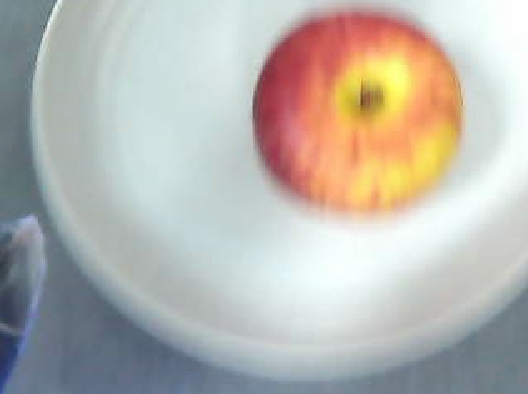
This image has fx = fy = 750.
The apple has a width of 6.3 centimetres.
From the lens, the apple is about 22.2 centimetres away.
